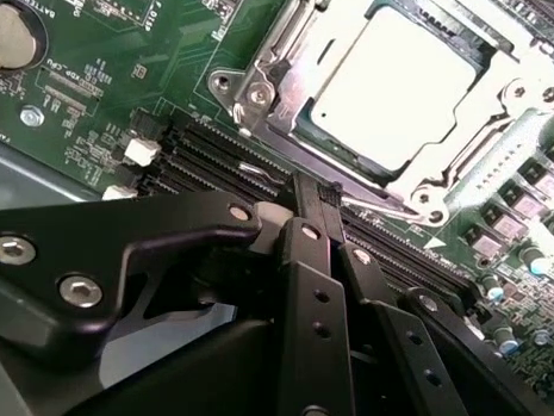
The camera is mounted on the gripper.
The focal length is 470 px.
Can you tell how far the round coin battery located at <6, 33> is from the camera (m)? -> 0.149 m
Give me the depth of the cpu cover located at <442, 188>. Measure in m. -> 0.171 m
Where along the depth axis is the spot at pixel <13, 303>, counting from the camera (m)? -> 0.065 m
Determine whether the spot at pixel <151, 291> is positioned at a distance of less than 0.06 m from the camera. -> no
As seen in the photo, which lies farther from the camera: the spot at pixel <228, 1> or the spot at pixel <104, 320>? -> the spot at pixel <228, 1>
